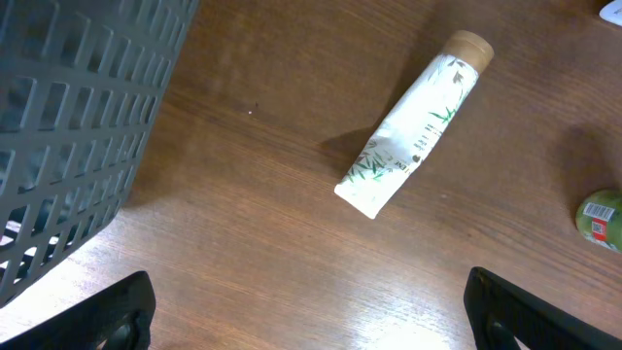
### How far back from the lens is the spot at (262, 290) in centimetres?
38.5

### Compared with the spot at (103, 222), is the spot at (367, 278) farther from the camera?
Yes

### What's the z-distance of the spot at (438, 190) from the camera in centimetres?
37.3

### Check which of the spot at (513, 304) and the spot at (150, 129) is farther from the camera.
spot at (150, 129)

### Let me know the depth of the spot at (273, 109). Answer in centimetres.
35.3

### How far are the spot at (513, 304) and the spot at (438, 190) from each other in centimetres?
31.6

